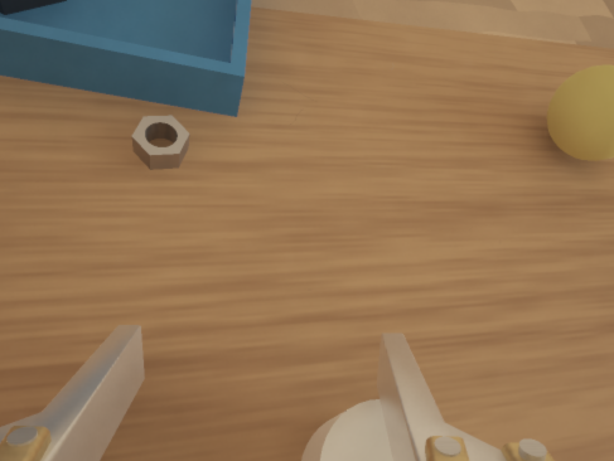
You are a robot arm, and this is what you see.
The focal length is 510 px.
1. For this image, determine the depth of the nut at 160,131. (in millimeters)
178 mm.
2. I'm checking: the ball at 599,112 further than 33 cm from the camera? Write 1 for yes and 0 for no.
0
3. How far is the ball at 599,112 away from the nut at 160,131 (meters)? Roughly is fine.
0.17 m.
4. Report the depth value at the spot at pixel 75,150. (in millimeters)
171 mm.
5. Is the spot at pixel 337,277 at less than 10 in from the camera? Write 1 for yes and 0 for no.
1
